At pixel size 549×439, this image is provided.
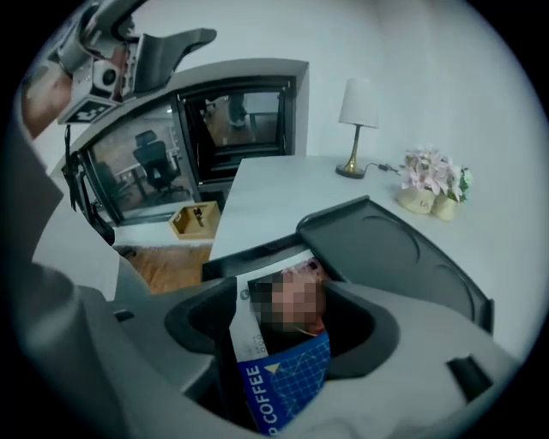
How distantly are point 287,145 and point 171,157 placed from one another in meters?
1.067

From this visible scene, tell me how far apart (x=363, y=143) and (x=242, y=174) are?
2.940 ft

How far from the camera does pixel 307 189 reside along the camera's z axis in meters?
0.376

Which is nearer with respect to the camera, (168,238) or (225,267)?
(225,267)

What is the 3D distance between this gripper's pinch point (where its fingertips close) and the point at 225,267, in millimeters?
58

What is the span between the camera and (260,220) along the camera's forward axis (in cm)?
25.9

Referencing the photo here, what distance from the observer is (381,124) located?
67.2 cm

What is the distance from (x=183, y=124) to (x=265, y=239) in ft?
3.852

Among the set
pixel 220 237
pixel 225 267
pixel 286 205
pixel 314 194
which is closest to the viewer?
pixel 225 267

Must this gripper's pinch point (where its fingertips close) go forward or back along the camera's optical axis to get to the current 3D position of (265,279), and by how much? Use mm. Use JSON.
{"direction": "forward", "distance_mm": 37}

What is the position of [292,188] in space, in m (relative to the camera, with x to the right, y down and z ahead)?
(0.049, -0.088, 0.381)

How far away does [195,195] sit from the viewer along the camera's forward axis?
3.713 ft

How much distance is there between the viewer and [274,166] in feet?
1.878

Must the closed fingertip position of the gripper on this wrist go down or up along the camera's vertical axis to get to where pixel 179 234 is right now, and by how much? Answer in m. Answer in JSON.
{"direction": "down", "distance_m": 0.110}

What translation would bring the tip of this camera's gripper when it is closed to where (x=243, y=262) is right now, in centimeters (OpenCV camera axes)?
(-3.1, -0.1, 3.3)

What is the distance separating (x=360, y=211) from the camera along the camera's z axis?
0.526 ft

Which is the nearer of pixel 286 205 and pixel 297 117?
pixel 286 205

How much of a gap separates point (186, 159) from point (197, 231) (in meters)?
0.645

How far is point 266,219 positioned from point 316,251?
0.522ft

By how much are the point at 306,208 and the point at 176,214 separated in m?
1.257

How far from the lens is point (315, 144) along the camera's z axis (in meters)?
0.748

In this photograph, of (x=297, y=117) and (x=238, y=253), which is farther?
(x=297, y=117)

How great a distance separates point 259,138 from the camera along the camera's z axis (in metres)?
1.361

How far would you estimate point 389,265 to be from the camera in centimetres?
9.4

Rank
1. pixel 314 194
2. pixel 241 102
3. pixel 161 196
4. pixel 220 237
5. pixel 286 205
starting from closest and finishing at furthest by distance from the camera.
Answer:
pixel 220 237, pixel 286 205, pixel 314 194, pixel 241 102, pixel 161 196

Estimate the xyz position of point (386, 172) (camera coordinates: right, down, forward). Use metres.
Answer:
(0.597, -0.242, 0.556)

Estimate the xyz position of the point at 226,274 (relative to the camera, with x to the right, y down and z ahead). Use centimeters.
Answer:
(-6.0, 7.0, 14.3)
